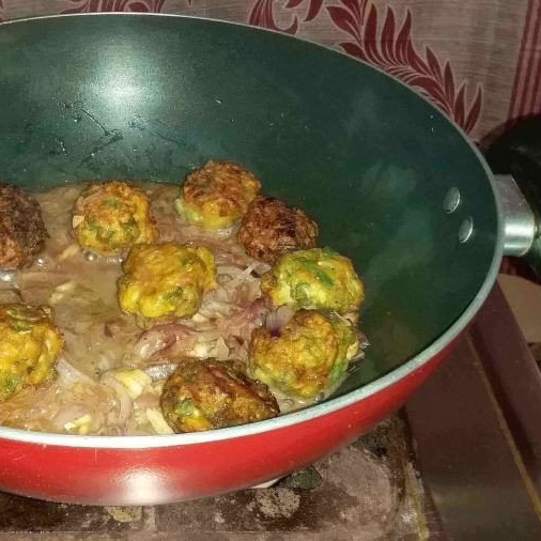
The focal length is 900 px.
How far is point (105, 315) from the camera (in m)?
0.46
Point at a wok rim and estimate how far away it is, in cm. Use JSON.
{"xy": [114, 439], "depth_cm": 27.7}
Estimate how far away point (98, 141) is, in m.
0.53
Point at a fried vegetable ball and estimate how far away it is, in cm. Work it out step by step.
Position in the image: (213, 397)
Edges: (161, 395), (276, 400)
Apparent size = sqrt((276 - 161)**2 + (400 - 395)**2) = 115 px
Real size ~ 4.7 cm
Depth = focal length * real size / apparent size = 900 * 4.7 / 115 = 36.8 cm
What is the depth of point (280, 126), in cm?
48.7
